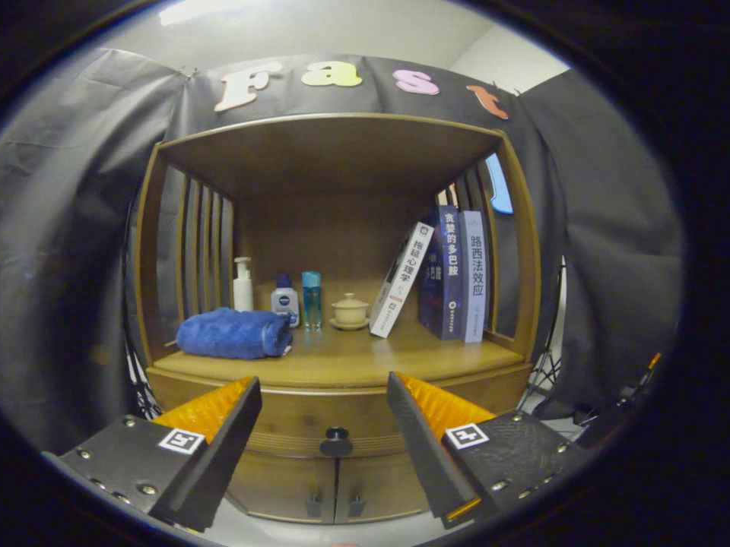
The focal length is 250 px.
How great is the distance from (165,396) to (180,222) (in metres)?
0.325

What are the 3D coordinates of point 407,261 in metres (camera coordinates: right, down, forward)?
(0.079, -0.025, 0.458)

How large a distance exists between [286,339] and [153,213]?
318 mm

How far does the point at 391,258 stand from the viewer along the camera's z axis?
2.065 feet

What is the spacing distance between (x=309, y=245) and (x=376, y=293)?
0.713 ft

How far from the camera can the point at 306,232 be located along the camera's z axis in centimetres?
61.1

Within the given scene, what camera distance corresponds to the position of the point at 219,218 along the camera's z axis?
48.5 centimetres

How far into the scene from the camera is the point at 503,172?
0.325 m

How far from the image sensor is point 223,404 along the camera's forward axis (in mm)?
90

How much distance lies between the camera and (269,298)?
598 mm

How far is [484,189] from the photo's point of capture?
39.3 centimetres

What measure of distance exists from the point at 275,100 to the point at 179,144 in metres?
0.610

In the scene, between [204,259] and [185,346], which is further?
[204,259]

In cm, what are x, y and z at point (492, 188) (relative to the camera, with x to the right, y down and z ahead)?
(44.5, -33.1, 72.3)

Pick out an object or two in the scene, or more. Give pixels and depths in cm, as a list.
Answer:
- wooden countertop (364,357): 35.0 cm
- lidded cup (349,311): 50.9 cm
- white pump bottle (242,286): 50.8 cm
- dark round knob (334,437): 21.5 cm
- rolled blue towel (234,332): 31.2 cm
- small white bottle (284,300): 53.5 cm

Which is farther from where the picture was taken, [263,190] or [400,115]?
[263,190]

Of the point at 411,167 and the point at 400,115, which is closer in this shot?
the point at 400,115

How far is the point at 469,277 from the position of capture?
39.4cm
